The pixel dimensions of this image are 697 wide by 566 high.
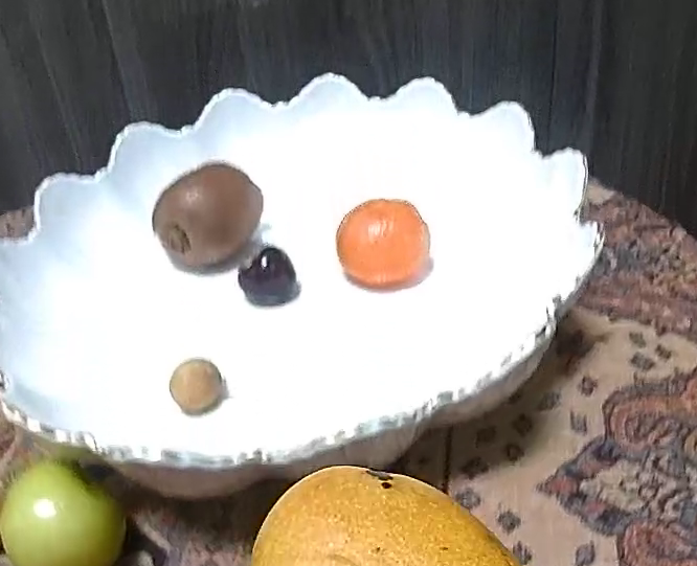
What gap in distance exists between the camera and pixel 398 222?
11.99 inches

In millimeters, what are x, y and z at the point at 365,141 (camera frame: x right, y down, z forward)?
(9, -85, 379)

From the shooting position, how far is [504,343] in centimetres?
24.8

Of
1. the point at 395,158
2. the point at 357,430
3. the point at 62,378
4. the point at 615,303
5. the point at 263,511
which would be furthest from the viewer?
the point at 395,158

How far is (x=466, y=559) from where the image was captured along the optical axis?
9.4 centimetres

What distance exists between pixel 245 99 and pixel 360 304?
0.166 meters

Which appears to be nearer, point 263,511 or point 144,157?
point 263,511

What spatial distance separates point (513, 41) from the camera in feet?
1.881

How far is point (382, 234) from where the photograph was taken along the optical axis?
30.4cm

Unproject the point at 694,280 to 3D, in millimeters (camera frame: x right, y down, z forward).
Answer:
(181, -8, 309)

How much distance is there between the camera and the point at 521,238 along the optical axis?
295mm

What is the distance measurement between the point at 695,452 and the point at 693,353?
6.2 centimetres

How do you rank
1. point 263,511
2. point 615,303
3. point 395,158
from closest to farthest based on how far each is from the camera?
point 263,511 < point 615,303 < point 395,158

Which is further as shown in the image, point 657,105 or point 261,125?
point 657,105

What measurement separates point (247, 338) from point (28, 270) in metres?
0.121

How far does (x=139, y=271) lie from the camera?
351mm

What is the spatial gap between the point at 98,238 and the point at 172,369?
106 mm

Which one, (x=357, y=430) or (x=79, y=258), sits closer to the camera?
(x=357, y=430)

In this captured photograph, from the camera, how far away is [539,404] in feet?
0.834

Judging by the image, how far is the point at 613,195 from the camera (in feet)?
1.264

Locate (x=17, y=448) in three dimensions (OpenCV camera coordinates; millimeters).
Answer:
(-160, 70, 271)

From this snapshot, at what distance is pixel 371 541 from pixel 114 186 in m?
0.317

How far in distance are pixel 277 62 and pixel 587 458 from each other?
0.449 meters
